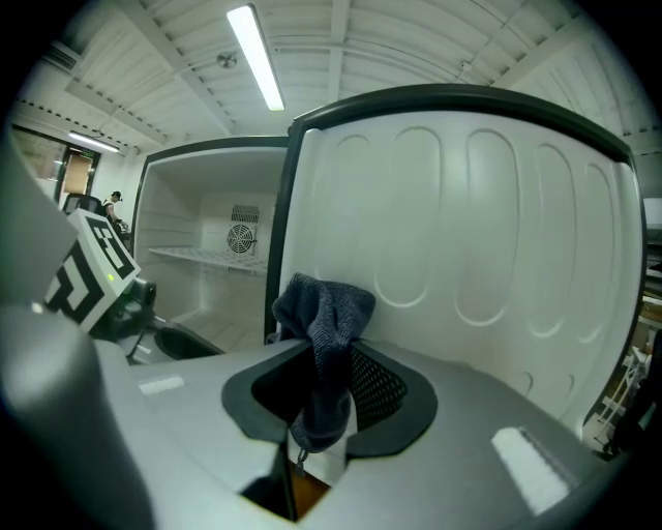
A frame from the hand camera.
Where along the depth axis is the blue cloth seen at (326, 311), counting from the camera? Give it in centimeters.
10.2 centimeters.

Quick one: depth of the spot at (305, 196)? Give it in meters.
0.140 meters.

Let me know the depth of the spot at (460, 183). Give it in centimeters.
8.8 centimeters.

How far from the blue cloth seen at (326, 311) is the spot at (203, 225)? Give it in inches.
20.9 inches.

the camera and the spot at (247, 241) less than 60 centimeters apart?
Yes.

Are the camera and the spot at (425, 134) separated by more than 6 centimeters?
Yes.

